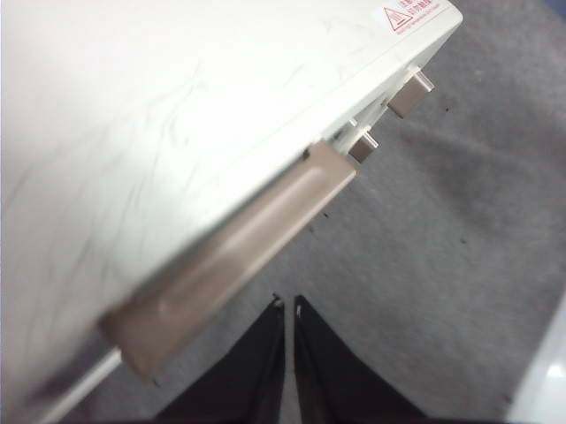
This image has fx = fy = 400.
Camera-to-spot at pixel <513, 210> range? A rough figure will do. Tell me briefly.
About 494mm from the camera.
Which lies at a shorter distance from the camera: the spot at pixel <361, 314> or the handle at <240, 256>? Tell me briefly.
Closer: the handle at <240, 256>
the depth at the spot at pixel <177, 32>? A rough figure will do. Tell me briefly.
Estimated at 189mm.
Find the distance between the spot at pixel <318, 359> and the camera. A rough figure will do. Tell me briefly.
Roughly 83mm from the viewpoint.
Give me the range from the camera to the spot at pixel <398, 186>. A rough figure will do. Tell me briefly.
Approximately 457mm.
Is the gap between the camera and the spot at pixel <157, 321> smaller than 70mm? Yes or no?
No
